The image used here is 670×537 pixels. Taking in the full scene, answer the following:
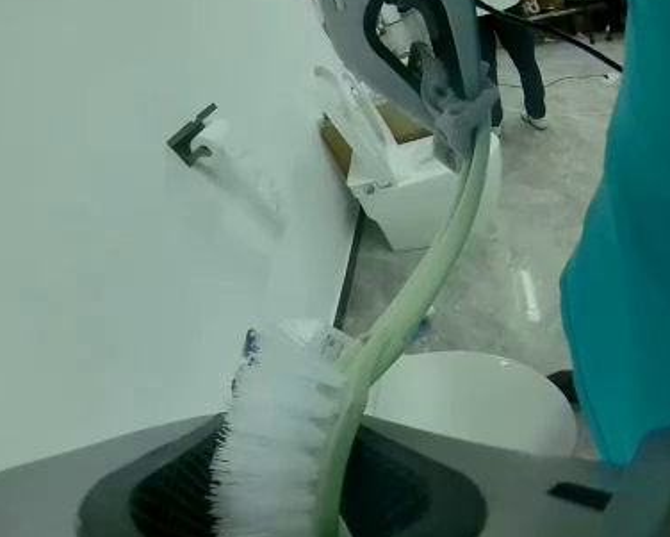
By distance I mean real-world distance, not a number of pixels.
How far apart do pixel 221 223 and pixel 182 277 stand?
217 mm

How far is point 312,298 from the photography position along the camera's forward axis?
113.7cm

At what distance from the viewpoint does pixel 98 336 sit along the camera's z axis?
1.348 ft

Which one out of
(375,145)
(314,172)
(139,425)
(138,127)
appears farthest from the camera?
(314,172)

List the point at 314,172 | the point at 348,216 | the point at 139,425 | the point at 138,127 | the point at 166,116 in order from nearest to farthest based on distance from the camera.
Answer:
the point at 139,425, the point at 138,127, the point at 166,116, the point at 314,172, the point at 348,216

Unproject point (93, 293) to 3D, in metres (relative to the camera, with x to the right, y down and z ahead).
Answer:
(-0.495, 0.046, 0.415)

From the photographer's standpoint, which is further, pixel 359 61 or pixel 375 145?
pixel 375 145

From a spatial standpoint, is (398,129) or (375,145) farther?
(398,129)

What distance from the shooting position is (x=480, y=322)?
106.5cm

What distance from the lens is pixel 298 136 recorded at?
119.9 cm

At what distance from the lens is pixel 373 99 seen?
4.089ft

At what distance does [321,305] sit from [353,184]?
0.553 m

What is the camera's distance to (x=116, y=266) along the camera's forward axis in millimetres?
469

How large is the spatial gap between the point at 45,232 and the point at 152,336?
1.086 feet

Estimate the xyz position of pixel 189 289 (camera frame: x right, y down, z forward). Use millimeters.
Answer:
(-377, 54, 632)

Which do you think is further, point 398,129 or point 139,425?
point 398,129

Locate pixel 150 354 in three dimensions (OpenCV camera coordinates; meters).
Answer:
(-0.423, 0.200, 0.510)

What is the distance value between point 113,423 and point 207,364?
28.7 centimetres

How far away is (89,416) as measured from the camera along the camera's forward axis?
1.169 feet

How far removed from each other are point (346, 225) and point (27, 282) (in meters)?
1.391

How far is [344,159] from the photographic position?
4.892 feet

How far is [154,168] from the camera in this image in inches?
22.55

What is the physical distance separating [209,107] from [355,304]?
1085 millimetres
